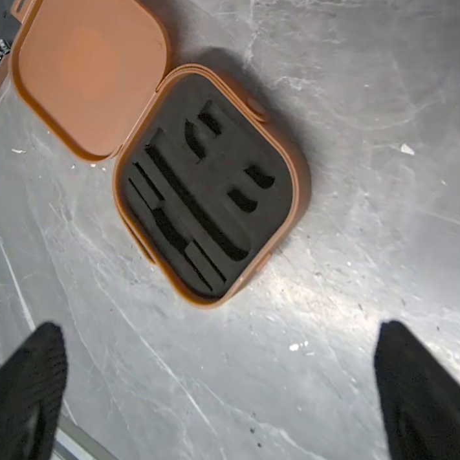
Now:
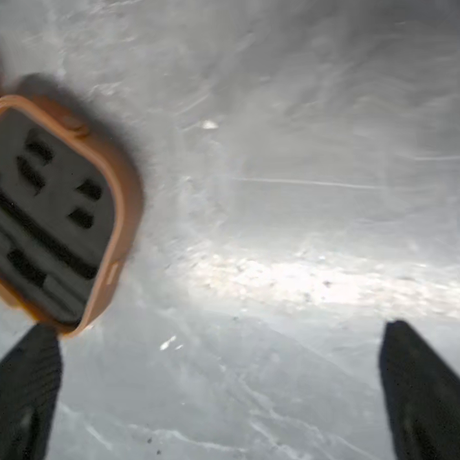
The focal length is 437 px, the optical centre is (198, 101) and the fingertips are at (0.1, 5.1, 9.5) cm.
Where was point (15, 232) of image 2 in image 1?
[165, 192]
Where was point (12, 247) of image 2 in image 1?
[158, 204]
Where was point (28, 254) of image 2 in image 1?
[173, 216]
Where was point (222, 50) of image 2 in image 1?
[444, 79]
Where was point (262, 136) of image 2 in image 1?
out of view
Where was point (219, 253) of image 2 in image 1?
[383, 278]
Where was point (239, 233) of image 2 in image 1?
[412, 266]
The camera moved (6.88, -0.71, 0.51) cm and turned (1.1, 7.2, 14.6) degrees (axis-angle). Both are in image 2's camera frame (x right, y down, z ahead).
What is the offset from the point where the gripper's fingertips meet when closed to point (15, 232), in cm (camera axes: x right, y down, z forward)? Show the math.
In image 1: (165, 192)
Lens distortion: small
Without the rotation = (165, 192) rotated by (-1.1, -7.2, -14.6) degrees = (135, 215)
Parallax in x = 135 - 15 = 120 px
Pixels from centre = 135 - 198 = -63 px
Depth = (focal length · move right - pixels from centre · move ahead) / parallax = (437 · 6.88 - (-63) · 0.51) / 120 = (3006.56 - (-32.13)) / 120 = 3038.69 / 120 = 25.3 cm
Right of the camera ≈ -10.7 cm
Down from the camera ≈ 7.1 cm
Offset = (right, down, depth) - fingertips = (-10.7, 7.1, 25.3) - (0.1, 5.1, 9.5) = (-10.8, 2.0, 15.8) cm
Would the fingertips close on that exact spot? no
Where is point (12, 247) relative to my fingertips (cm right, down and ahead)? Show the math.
In image 1: (158, 204)
Lens distortion: small
Without the rotation = (158, 204) rotated by (-1.1, -7.2, -14.6) degrees = (131, 228)
Parallax in x = 131 - 12 = 119 px
Pixels from centre = 131 - 198 = -67 px
Depth = (focal length · move right - pixels from centre · move ahead) / parallax = (437 · 6.88 - (-67) · 0.51) / 119 = (3006.56 - (-34.17)) / 119 = 3040.73 / 119 = 25.6 cm
Right of the camera ≈ -10.9 cm
Down from the camera ≈ 8.0 cm
Offset = (right, down, depth) - fingertips = (-10.9, 8.0, 25.6) - (0.1, 5.1, 9.5) = (-11.0, 2.9, 16.1) cm
Would the fingertips close on that exact spot? no
